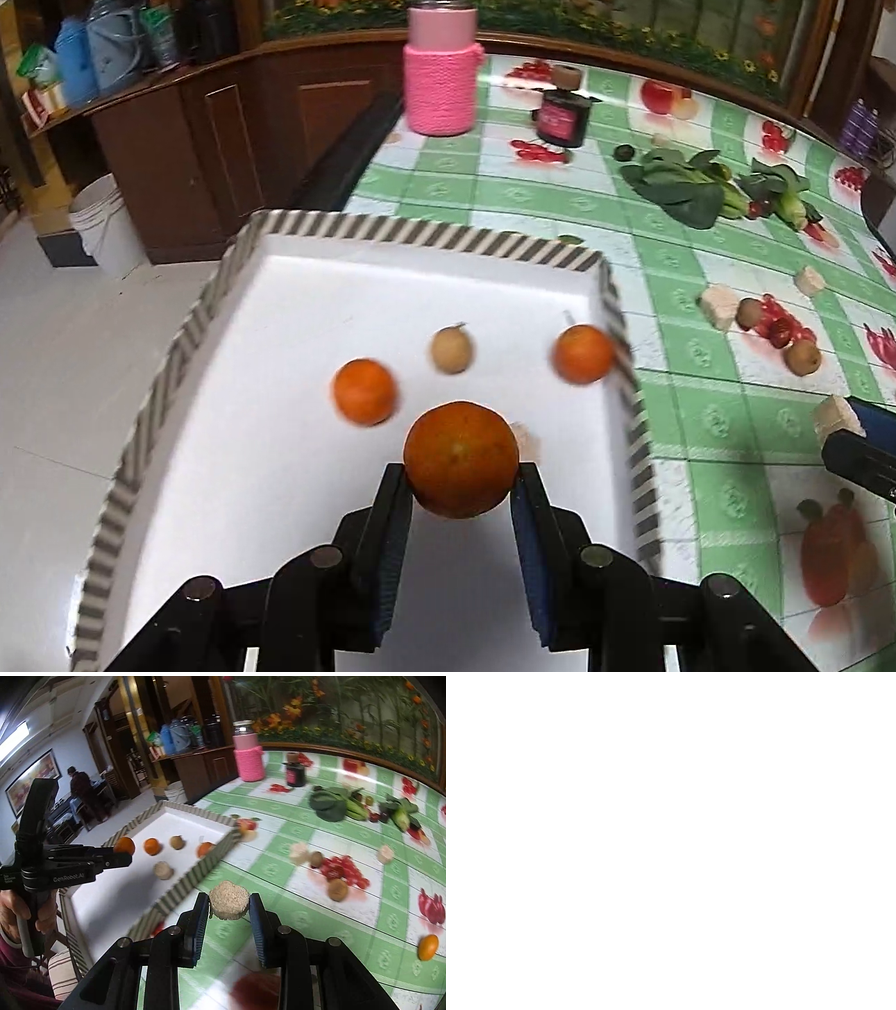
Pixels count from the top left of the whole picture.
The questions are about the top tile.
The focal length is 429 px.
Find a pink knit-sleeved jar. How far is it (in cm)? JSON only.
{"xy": [442, 74], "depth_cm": 35.8}
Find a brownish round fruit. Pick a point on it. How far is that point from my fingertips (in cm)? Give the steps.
Where the fingertips would meet: at (459, 476), depth ≈ 13.1 cm
Brownish round fruit: at (451, 348), depth ≈ 21.4 cm
Ahead = object depth - fingertip depth = 21.4 - 13.1 = 8.3 cm
Right of the fingertips ≈ -0.4 cm
Down from the fingertips ≈ -4.3 cm
Straight-line distance = √(ahead² + right² + down²) = √(8.3² + (-0.4)² + (-4.3)²) = 9.4 cm
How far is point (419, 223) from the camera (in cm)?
24.7
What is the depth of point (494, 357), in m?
0.236
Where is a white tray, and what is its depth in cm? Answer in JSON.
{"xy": [314, 300], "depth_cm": 24.7}
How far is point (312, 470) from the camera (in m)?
0.186
